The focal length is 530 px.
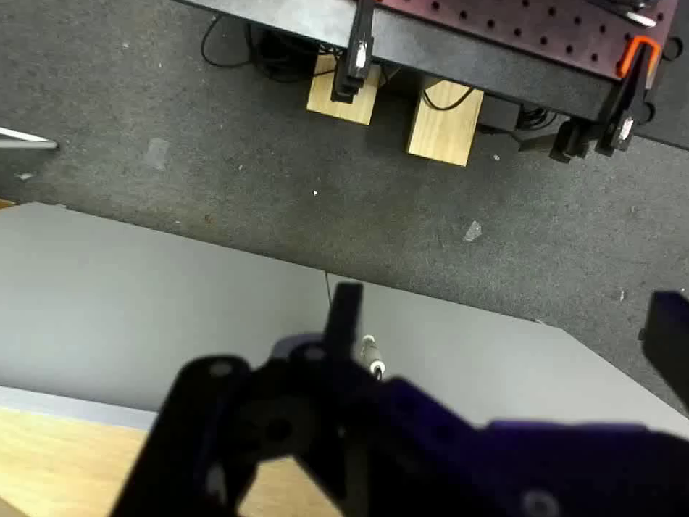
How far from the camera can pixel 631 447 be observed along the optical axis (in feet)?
0.287

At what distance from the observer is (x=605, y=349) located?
53.64 inches

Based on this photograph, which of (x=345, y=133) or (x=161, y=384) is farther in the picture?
(x=345, y=133)

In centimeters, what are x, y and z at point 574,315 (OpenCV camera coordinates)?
(60.8, 14.9, 135.4)

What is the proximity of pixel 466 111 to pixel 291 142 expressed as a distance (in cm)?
41.8

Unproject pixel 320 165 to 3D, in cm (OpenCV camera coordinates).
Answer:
(-5.6, -22.5, 130.0)

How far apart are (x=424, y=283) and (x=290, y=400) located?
4.099 ft

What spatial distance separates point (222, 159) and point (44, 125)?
15.26 inches

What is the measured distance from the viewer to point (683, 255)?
1350mm

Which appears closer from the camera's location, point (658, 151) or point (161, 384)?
point (161, 384)

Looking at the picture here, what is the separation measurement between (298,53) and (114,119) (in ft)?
1.452

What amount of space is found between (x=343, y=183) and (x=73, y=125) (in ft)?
2.028

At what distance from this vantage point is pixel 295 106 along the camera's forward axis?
1.277 meters

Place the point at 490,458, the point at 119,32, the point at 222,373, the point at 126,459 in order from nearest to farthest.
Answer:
the point at 490,458 → the point at 222,373 → the point at 126,459 → the point at 119,32

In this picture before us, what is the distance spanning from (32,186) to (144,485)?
1385 millimetres

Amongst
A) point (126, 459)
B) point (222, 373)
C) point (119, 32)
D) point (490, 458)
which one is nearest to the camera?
point (490, 458)

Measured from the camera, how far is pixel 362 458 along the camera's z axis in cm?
9.7

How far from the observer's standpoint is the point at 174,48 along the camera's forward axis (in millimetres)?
1246

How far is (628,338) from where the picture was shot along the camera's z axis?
1.361 metres

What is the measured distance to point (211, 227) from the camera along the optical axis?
1.312m

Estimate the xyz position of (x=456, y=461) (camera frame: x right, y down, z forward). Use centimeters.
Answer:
(1.6, 3.0, 7.6)

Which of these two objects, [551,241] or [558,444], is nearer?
[558,444]

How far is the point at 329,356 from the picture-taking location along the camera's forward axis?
117 millimetres
